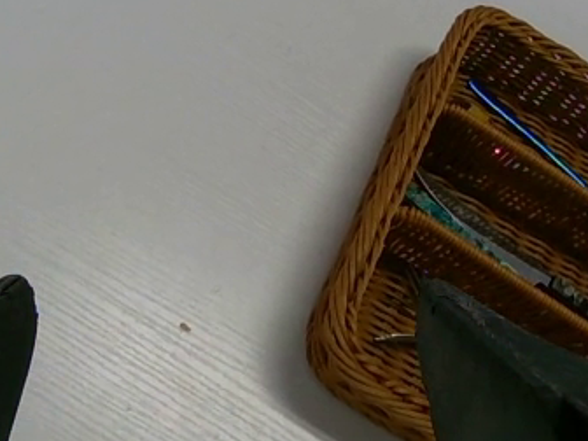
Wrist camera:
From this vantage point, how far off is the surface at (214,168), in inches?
16.9 in

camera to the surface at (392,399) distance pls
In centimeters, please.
34.9 cm

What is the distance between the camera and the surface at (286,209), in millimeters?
437 mm

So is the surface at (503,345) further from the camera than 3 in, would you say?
yes

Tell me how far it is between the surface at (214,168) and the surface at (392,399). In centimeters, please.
17.7 cm

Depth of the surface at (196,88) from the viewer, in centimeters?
44.7 cm

